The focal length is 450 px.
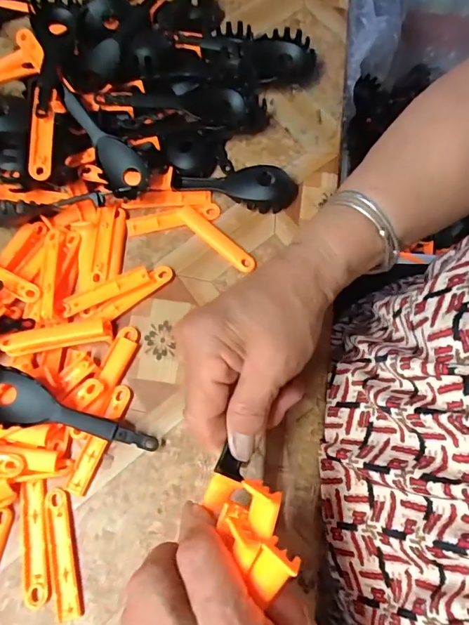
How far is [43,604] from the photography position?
27.7 centimetres

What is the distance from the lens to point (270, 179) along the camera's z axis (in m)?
0.358

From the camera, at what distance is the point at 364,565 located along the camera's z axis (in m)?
0.253

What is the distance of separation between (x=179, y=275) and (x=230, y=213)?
0.068 metres

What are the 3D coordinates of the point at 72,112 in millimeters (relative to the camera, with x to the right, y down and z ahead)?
(-127, -158, 352)

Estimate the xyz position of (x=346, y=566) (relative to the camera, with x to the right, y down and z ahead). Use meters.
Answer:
(0.066, 0.151, 0.266)

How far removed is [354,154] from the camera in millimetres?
643

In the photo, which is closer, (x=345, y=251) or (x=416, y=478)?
(x=416, y=478)

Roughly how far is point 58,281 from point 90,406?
3.88 inches

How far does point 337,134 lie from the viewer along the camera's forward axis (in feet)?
1.293

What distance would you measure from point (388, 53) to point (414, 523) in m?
0.890

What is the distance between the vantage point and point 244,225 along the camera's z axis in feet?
1.197

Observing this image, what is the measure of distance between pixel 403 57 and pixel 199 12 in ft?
2.717

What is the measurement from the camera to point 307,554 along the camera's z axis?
0.915 ft

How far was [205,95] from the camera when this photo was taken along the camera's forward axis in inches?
14.96

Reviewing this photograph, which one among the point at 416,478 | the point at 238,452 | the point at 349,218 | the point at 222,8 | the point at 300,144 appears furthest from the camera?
the point at 222,8

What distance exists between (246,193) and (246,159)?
4.7cm

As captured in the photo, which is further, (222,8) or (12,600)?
(222,8)

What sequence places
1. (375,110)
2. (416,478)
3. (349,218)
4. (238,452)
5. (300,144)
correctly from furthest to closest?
1. (375,110)
2. (300,144)
3. (349,218)
4. (238,452)
5. (416,478)

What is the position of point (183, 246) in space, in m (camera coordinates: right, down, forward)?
(-0.041, -0.053, 0.363)

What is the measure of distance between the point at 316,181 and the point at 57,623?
0.364m

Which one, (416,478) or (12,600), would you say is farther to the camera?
(12,600)

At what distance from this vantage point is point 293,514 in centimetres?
28.6
